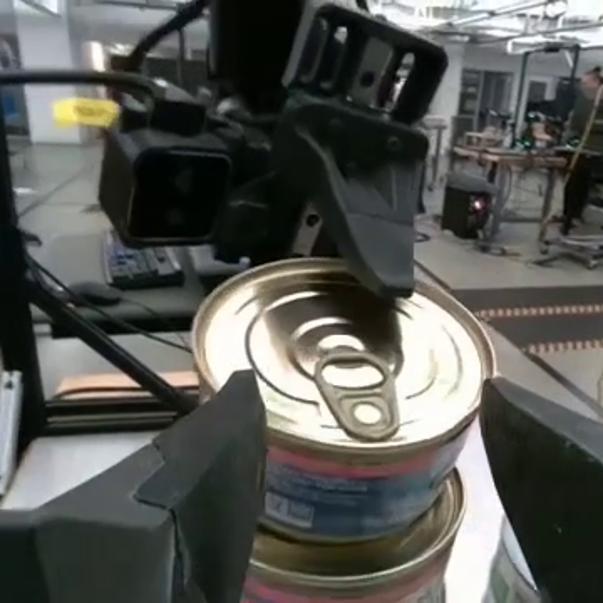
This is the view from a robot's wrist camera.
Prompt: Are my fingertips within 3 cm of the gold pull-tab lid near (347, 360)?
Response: no

